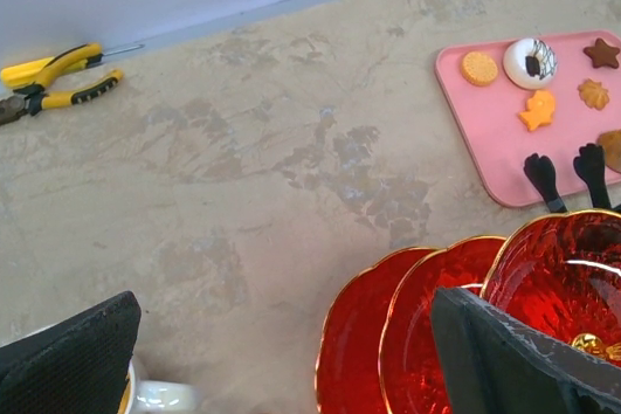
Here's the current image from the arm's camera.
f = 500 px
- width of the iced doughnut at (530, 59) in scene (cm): 7
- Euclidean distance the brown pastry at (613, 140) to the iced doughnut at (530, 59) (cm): 14
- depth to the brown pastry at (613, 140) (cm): 62
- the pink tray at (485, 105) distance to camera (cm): 62
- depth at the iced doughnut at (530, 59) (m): 0.62
